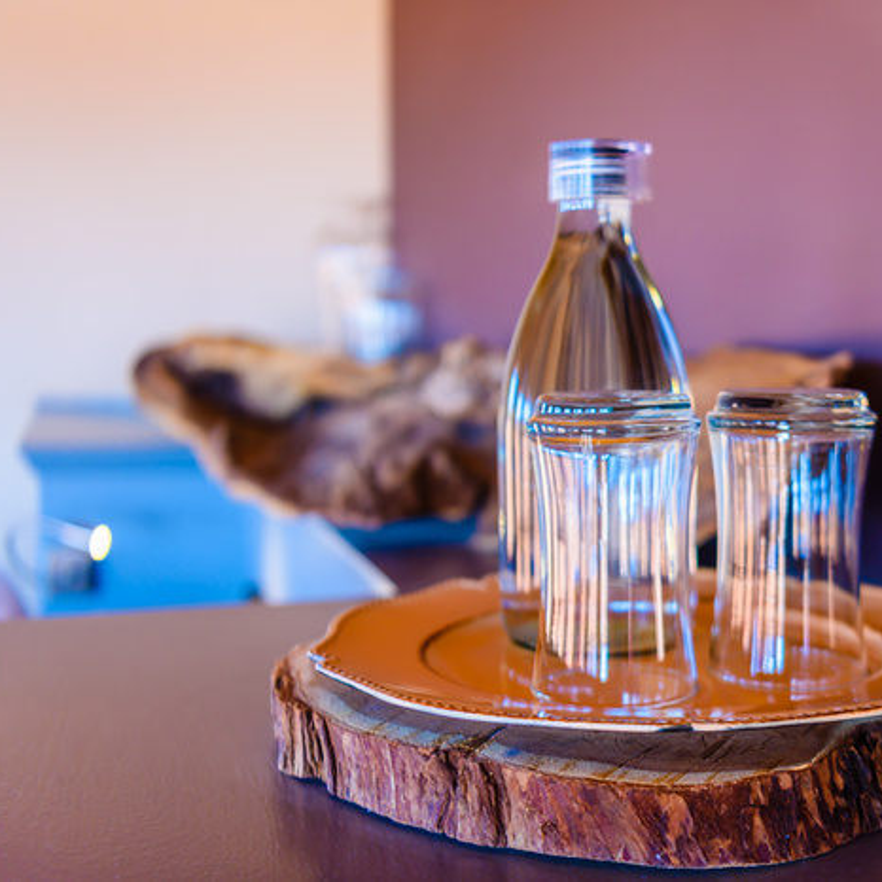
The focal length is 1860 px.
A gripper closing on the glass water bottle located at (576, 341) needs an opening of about nine centimetres.
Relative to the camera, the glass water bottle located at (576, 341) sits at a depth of ninety-five centimetres.
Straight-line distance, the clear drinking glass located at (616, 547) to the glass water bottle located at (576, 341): seventeen centimetres.
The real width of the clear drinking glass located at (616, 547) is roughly six centimetres.
